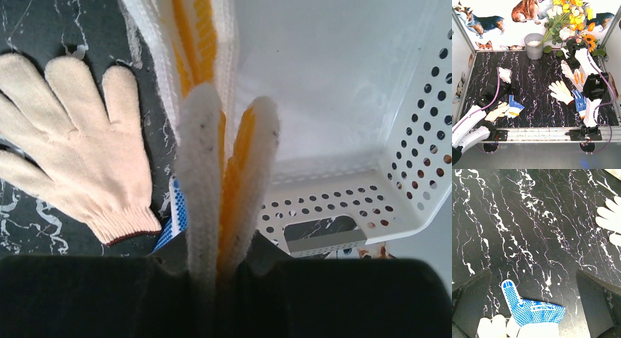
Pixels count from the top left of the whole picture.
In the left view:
Measured from the camera, the cream knit glove near (77, 141) is 23.8 cm away.
From the viewpoint of this photo, the blue dotted glove near (178, 204) is 29.4 cm away.
Seen from the camera, the spot at pixel (414, 23) lies at a depth of 22.4 cm.
Of the storage basket near (395, 176) and the spot at pixel (24, 163), the lower depth value goes to the spot at pixel (24, 163).
From the blue dotted glove near (178, 204) to the cream knit glove near (77, 141) it is 11.4 cm.
Looking through the camera, the spot at pixel (414, 87) is about 25.6 cm away.
The z-distance from the camera to the spot at pixel (367, 56) is 23.6 cm.
